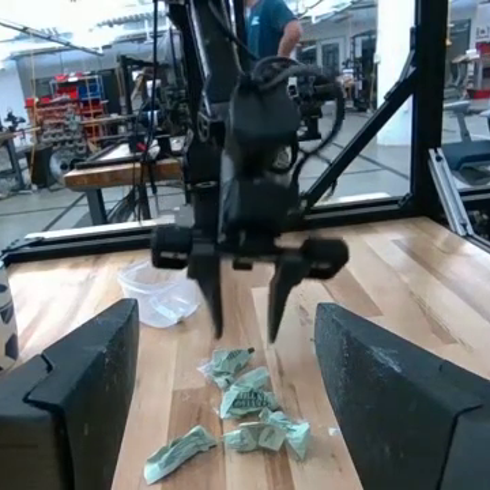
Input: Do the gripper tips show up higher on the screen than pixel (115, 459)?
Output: yes
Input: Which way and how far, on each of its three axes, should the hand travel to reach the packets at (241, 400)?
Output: 27 mm to the right, 178 mm down and 193 mm forward
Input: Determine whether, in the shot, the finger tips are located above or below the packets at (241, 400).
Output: above
